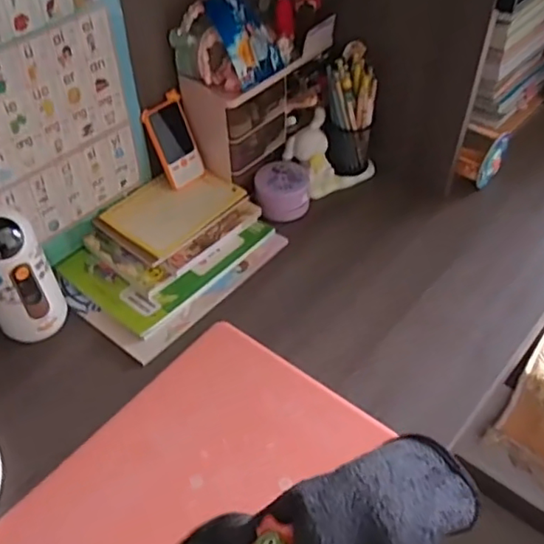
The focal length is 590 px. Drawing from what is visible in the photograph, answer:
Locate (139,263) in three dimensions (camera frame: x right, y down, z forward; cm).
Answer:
(-17.7, -1.1, 78.4)

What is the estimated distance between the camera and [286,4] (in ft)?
2.748

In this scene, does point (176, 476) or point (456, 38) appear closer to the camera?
point (176, 476)

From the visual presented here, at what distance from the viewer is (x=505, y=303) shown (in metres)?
0.761

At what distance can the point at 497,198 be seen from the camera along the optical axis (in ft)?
2.886

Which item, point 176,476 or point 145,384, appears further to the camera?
point 145,384

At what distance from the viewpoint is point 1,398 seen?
2.292 ft

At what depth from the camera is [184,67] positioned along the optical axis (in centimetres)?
79.6

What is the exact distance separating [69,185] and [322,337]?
377mm

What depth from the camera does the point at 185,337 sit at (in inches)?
29.39

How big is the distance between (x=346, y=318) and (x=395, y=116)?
32.9 centimetres

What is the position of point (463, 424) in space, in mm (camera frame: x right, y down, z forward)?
(212, 169, 650)

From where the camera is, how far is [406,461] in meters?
0.297

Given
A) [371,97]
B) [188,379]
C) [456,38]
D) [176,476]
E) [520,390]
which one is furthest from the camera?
[520,390]

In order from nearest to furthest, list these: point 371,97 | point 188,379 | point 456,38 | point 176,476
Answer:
point 176,476 → point 188,379 → point 456,38 → point 371,97

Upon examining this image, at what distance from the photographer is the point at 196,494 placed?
603 mm

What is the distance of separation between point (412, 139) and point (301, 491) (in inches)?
29.04

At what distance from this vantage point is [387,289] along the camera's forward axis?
793 mm

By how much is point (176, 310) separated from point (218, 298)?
61 mm

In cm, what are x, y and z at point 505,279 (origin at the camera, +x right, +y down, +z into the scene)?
(30.7, 1.1, 78.1)

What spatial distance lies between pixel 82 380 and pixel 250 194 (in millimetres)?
357

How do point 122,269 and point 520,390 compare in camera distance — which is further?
point 520,390

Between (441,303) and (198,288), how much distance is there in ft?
1.042
